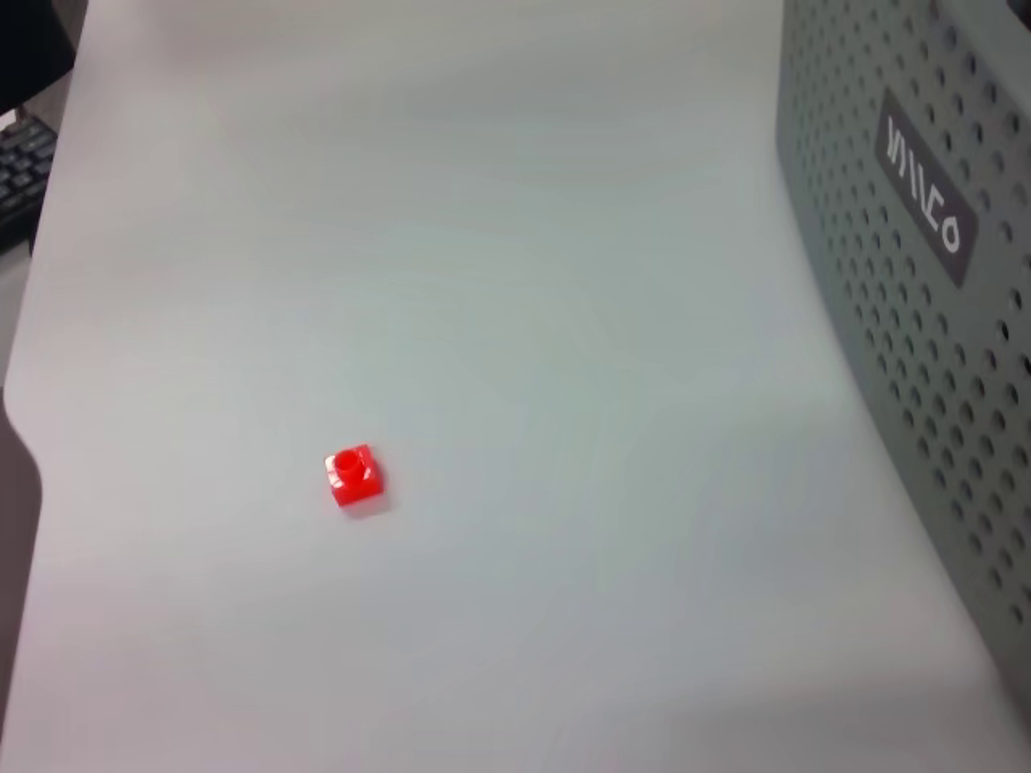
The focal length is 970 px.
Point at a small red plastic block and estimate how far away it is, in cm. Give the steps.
Position in the image: (351, 471)
Opposite edges: (345, 450), (362, 500)
Span in the image = √((362 - 345)² + (500 - 450)²) = 53 px
Physical span ≈ 1.8 cm
Distance from the camera = focal length × physical span / span in the image = 970 × 1.8 / 53 = 32.9 cm
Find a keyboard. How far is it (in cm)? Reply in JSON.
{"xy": [26, 140], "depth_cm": 77.3}
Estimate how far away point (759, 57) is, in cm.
44.6
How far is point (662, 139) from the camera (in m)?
0.421
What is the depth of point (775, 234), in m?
0.378
